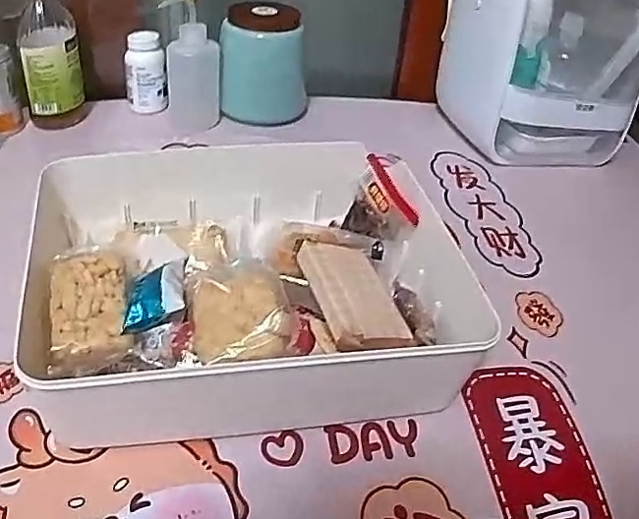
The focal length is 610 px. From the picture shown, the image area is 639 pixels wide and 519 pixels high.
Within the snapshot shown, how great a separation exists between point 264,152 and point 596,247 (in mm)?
386

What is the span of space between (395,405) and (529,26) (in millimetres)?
473

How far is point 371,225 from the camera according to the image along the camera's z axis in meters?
0.535

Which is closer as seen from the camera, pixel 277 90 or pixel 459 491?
pixel 459 491

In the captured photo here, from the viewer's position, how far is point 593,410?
18.20 inches

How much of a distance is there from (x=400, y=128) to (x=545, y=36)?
0.225m

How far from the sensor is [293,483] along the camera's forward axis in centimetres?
37.7

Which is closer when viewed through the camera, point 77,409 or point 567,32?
point 77,409

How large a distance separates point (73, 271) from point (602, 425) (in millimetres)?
435

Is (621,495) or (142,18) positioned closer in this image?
(621,495)

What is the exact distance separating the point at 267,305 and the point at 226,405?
6.8 centimetres

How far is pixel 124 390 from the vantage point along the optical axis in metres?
0.325

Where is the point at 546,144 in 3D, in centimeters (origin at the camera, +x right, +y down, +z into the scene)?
(29.0, -15.0, 72.3)

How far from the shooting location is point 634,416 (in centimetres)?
46.4

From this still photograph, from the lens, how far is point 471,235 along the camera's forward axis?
0.612 meters

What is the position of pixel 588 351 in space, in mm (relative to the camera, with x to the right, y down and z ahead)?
(249, 73, 513)

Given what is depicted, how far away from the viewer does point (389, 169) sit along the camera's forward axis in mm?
549

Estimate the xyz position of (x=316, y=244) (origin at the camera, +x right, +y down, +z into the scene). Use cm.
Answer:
(-0.3, -1.2, 47.9)

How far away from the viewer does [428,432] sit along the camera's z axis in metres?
0.424

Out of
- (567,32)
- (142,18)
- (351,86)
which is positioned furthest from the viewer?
(351,86)

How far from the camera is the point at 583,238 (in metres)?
0.648

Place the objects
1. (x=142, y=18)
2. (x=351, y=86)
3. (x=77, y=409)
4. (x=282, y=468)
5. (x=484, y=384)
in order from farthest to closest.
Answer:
(x=351, y=86)
(x=142, y=18)
(x=484, y=384)
(x=282, y=468)
(x=77, y=409)

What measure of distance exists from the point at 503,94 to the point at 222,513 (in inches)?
21.10
